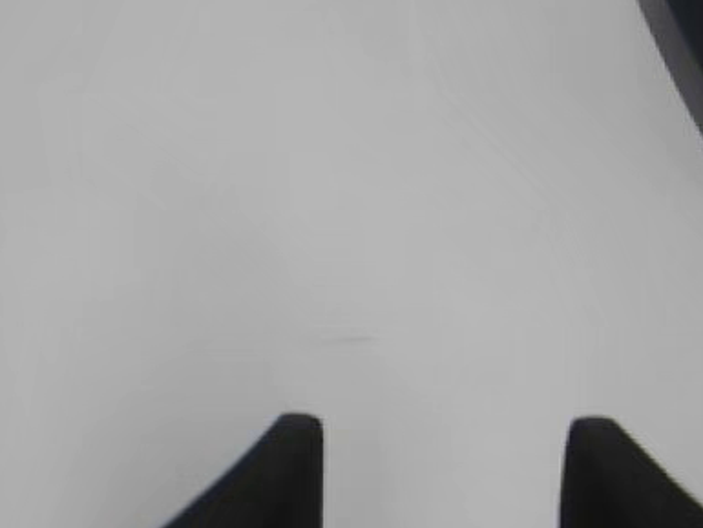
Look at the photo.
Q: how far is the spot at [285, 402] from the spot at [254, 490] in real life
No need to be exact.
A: Approx. 26 cm.
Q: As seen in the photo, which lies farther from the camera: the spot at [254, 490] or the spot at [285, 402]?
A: The spot at [285, 402].
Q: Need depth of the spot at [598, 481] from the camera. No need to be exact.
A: Approx. 10 cm.
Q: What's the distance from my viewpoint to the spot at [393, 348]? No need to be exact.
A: Approx. 37 cm.
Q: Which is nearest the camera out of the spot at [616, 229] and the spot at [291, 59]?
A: The spot at [616, 229].
